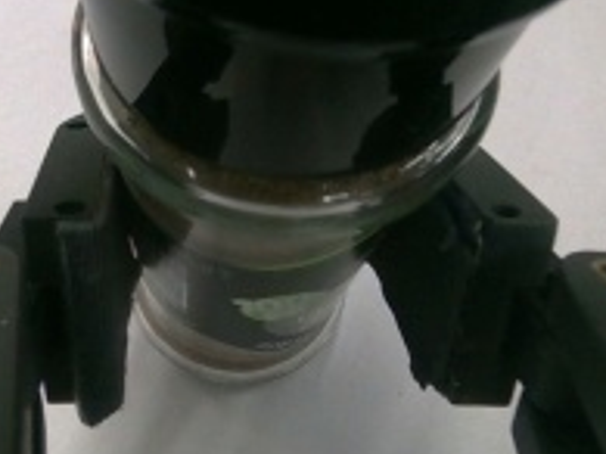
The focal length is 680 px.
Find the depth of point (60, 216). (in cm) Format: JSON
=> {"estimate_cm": 6.1}
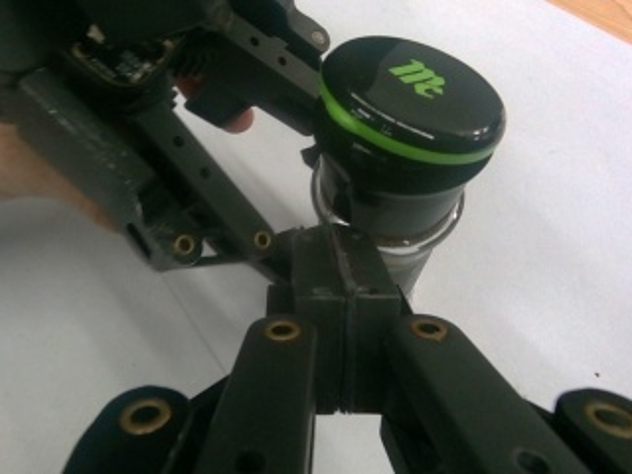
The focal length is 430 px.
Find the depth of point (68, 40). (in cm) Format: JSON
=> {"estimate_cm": 8.7}
